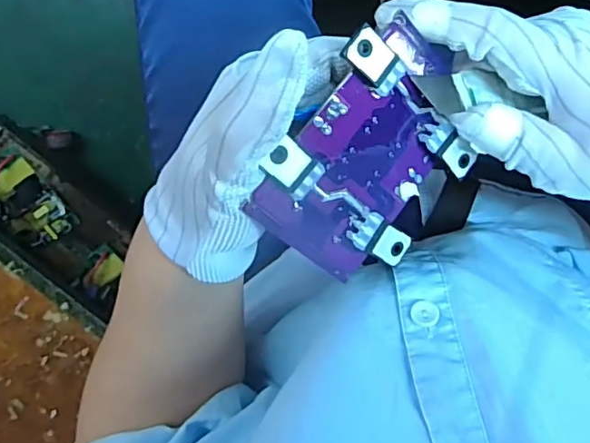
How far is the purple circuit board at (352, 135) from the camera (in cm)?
23.4
